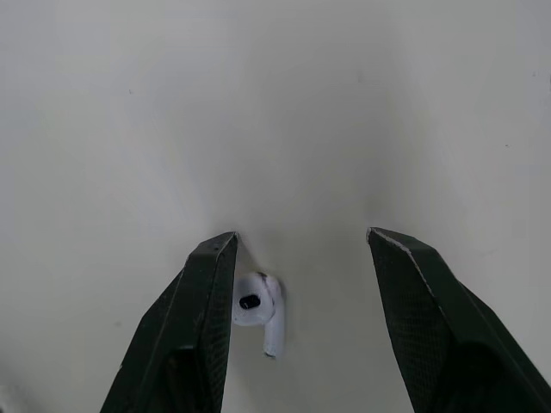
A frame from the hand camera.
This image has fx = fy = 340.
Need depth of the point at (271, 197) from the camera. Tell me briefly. 10.1cm from the camera.
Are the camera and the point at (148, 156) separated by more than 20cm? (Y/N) N
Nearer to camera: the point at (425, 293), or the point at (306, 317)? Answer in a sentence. The point at (425, 293) is closer to the camera.
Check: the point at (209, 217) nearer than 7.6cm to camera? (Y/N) N
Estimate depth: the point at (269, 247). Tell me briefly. Somewhere near 10.5cm.
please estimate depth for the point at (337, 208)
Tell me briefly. About 10.3cm.
